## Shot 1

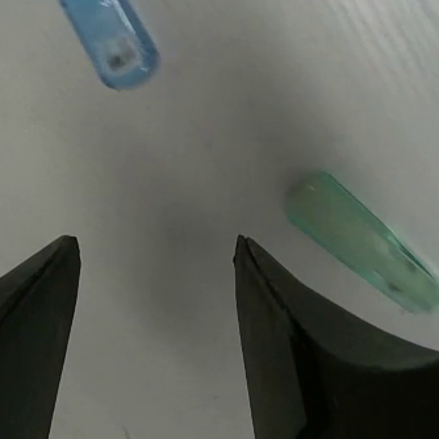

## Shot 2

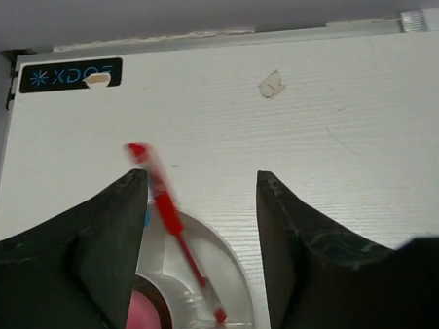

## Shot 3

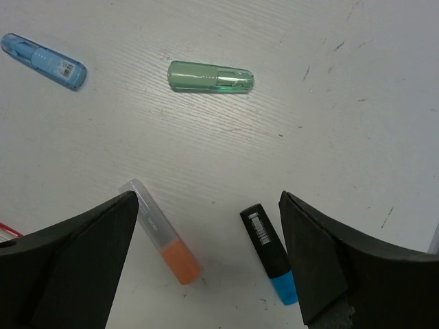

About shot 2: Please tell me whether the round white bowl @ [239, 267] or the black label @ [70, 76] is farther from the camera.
The black label is the farther one.
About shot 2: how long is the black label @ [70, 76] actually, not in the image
Probably 11.1 centimeters.
